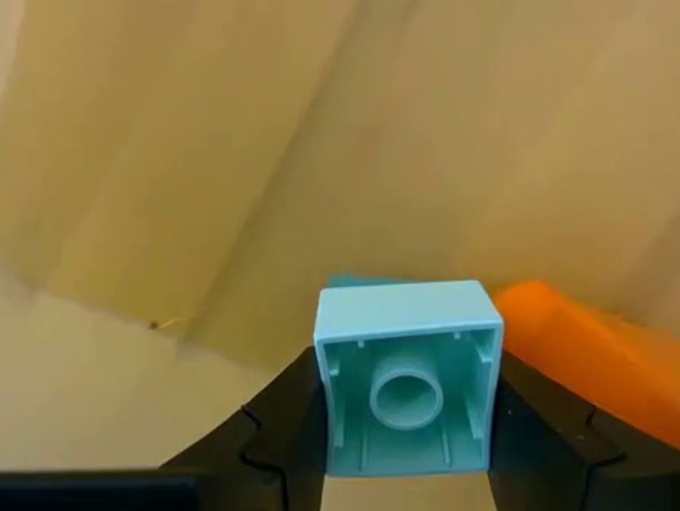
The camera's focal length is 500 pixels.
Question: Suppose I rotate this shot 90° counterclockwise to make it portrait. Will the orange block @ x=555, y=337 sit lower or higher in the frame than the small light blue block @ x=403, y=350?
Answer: higher

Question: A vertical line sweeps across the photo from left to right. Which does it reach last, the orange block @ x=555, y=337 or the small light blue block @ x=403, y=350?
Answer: the orange block

